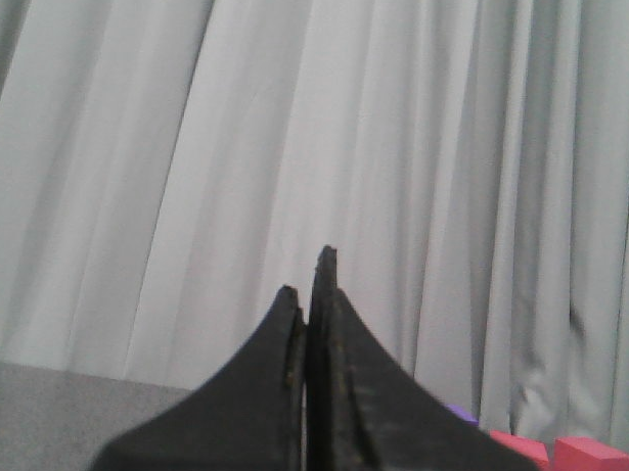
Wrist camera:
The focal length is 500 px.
[request] Who's closer to the camera, the spot at (x=56, y=174) or the spot at (x=308, y=349)? Format: JSON
[reply] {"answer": "spot at (x=308, y=349)"}
[request] Who's closer to the camera, the spot at (x=242, y=428) or the spot at (x=534, y=55)? Format: JSON
[reply] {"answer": "spot at (x=242, y=428)"}
[request] What's the camera's distance to the spot at (x=179, y=243) in cm? Format: JSON
[reply] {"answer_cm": 79.8}
[request] How far away does the spot at (x=193, y=208) sit from the point where this was shot in cm? Format: JSON
[reply] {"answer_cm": 80.1}
[request] Could you estimate how far the spot at (x=447, y=376) is from the camera in cm? Format: JSON
[reply] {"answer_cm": 80.1}
[request] Please compute the straight-line distance between the spot at (x=193, y=208) and the spot at (x=242, y=428). Report lengths in cm. Format: JSON
[reply] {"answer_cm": 76.4}
